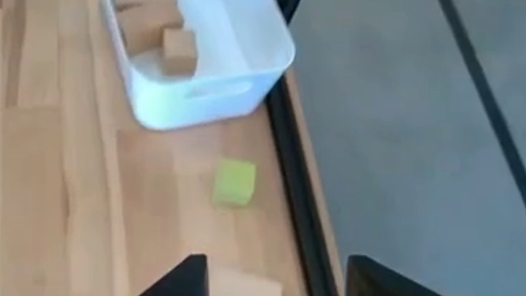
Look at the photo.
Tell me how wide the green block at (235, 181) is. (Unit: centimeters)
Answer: 3.3
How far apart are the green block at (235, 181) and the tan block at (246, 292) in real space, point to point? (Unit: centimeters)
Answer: 9.3
